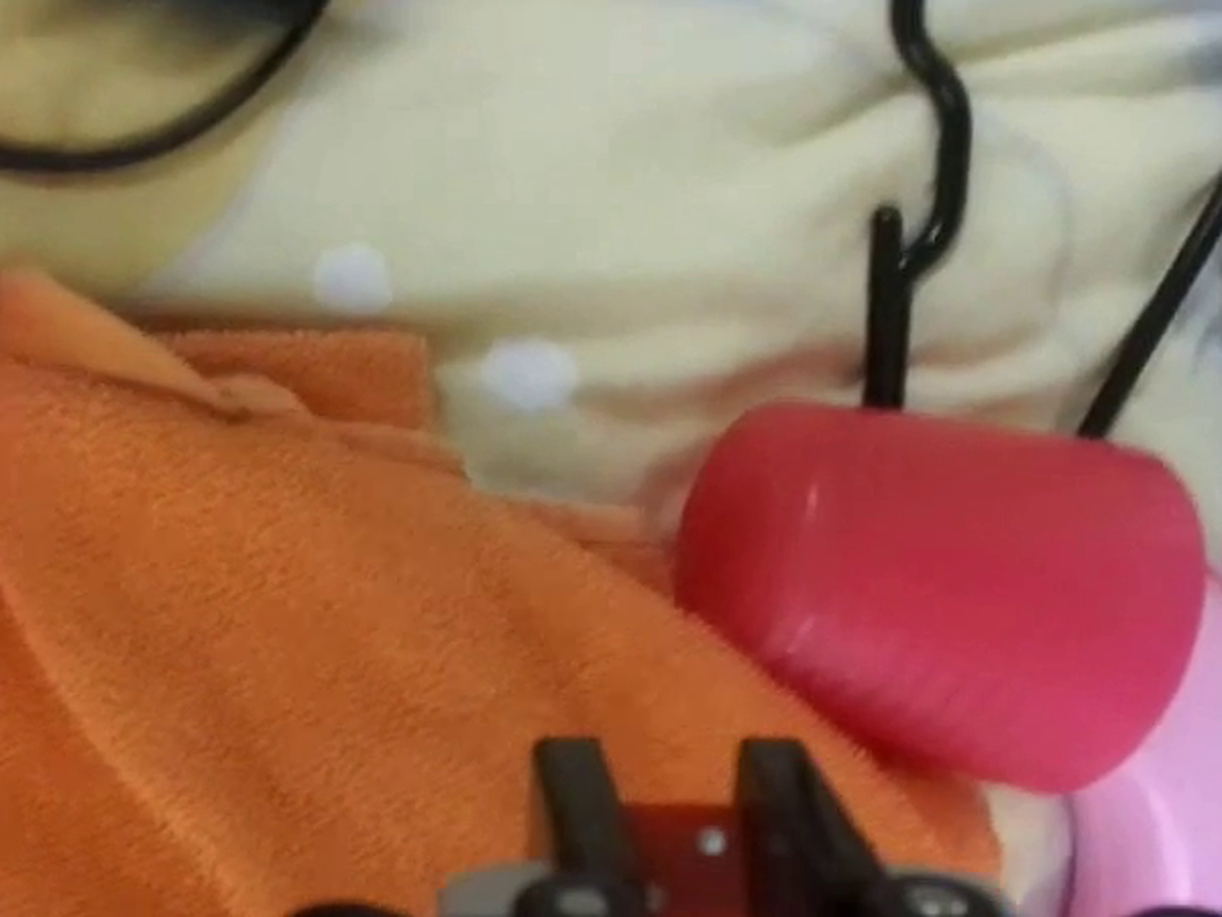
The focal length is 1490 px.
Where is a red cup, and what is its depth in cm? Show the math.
Location: (946, 567)
Edges: (681, 532), (1193, 643)
Size in pixels = sqrt((1193 - 681)^2 + (643 - 532)^2) = 524 px
Real size: about 9.9 cm
Depth = focal length * real size / size in pixels = 1490 * 9.9 / 524 = 28.2 cm
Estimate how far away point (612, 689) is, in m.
0.28
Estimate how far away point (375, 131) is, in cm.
29.1
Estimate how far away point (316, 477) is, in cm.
26.1
